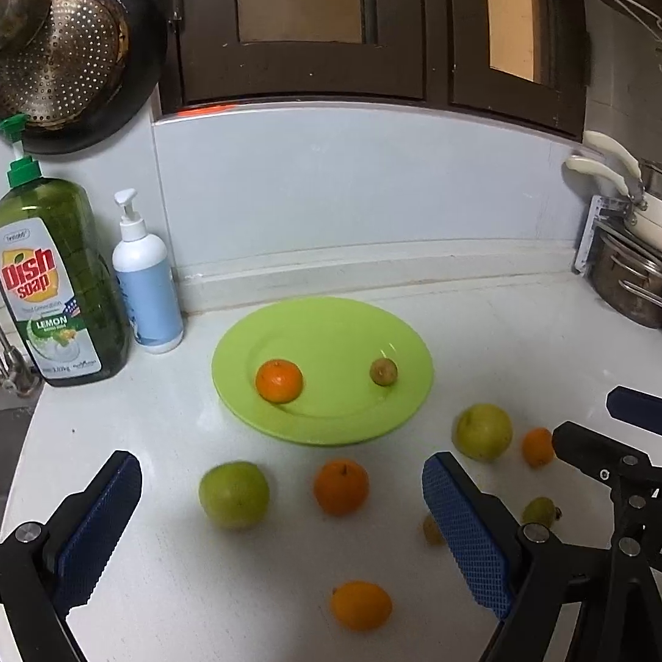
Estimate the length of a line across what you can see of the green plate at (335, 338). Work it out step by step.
True size ≈ 21.7 cm
Opposite edges: (212, 371), (432, 371)
Size in the image = 432 − 212 = 220 px
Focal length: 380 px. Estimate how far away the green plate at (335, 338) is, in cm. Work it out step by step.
Depth = focal length × true size / size in the image = 380 × 21.7 / 220 = 37.5 cm
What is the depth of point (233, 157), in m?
0.384
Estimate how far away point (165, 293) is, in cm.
38.1
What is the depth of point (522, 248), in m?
0.525
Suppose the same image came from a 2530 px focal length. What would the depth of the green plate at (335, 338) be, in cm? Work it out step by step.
Depth = focal length × true size / size in the image = 2530 × 21.7 / 220 = 249.6 cm
